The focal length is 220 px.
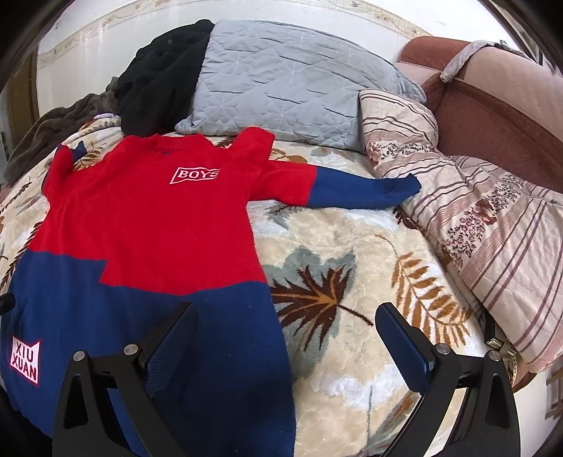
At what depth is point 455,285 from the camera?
0.241 metres

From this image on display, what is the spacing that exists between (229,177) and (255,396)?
25.2 cm

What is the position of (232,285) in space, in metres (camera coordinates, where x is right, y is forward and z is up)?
(-0.046, 0.181, -0.040)

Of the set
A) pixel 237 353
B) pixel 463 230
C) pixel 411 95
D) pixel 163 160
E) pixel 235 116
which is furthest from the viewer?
pixel 411 95

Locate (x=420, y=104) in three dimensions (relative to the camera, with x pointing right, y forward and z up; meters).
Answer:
(0.395, 0.448, 0.399)

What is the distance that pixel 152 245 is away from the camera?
210mm

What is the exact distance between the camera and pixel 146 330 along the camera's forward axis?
14.9cm

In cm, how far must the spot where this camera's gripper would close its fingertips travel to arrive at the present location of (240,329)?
5.6

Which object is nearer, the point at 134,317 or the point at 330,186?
the point at 134,317

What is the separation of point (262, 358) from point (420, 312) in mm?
178

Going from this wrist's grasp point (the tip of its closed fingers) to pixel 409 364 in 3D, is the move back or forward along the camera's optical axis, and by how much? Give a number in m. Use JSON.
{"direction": "back", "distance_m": 0.061}

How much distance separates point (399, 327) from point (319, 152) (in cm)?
44.1

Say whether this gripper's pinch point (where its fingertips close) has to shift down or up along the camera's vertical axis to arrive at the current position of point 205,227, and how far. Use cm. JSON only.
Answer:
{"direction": "up", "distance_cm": 5.1}

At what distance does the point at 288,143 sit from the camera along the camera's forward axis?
0.467 m

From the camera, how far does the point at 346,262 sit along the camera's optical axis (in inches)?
9.34

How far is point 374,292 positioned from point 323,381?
0.104 meters

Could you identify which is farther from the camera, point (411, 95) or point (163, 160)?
point (411, 95)

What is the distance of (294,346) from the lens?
16.6 cm

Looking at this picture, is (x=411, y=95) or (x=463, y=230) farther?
(x=411, y=95)

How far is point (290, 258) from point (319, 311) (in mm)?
66

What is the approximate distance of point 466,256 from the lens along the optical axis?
21.7cm

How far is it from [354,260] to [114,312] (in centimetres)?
26.0

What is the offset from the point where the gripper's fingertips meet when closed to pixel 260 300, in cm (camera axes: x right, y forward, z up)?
(-2.2, 4.3, -1.3)

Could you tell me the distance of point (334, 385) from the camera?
14.6 centimetres

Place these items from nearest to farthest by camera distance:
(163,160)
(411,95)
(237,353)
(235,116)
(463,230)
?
(237,353)
(463,230)
(163,160)
(235,116)
(411,95)

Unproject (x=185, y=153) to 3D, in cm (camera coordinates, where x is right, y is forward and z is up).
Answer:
(-18.7, 35.2, 16.3)

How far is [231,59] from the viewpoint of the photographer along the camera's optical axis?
367 mm
